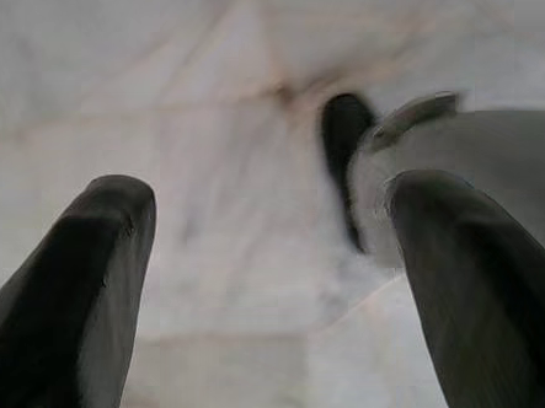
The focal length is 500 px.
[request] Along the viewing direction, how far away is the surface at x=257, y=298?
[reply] Looks like 654 millimetres.
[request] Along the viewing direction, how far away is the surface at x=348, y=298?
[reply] Looks like 641 millimetres.
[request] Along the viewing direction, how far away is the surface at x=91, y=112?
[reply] Looks like 618 millimetres.
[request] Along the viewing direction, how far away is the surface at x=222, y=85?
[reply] Looks like 595 millimetres.
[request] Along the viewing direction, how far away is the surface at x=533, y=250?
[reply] Looks like 73 millimetres.
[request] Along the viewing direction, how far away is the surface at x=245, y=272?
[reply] Looks like 648 millimetres.
